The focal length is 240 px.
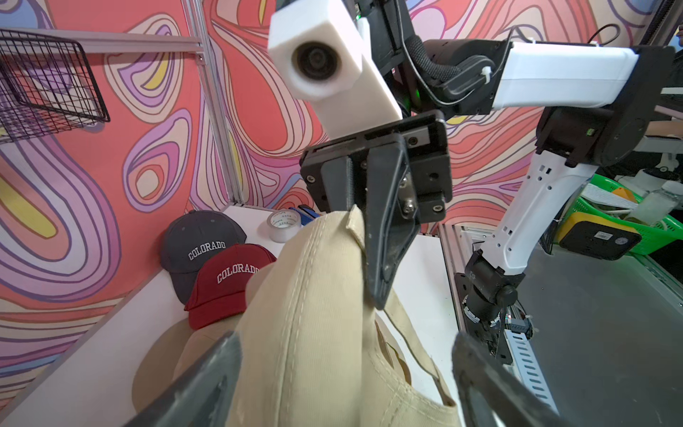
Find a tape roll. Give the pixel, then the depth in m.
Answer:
(283,223), 0.701 m

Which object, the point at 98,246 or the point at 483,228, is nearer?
the point at 98,246

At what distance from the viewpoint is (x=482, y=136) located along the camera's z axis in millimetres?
637

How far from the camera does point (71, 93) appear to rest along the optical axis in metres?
0.425

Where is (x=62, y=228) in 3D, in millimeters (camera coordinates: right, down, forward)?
(-511, 32, 435)

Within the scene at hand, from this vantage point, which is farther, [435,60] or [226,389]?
[435,60]

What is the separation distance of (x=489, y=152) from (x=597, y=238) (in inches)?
14.10

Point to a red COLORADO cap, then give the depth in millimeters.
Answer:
[228,277], 468 millimeters

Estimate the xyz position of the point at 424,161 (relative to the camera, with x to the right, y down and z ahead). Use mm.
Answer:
(56, -31, 163)

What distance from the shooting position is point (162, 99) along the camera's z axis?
593mm

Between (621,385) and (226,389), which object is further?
(621,385)

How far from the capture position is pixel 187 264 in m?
0.551

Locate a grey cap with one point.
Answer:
(200, 236)

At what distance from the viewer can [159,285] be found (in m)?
0.559

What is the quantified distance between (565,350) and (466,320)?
18.0cm

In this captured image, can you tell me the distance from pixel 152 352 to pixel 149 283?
0.644 ft

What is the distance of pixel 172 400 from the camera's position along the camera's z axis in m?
0.062

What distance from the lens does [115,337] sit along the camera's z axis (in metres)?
0.459

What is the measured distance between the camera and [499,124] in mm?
615

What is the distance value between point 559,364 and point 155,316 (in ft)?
2.595
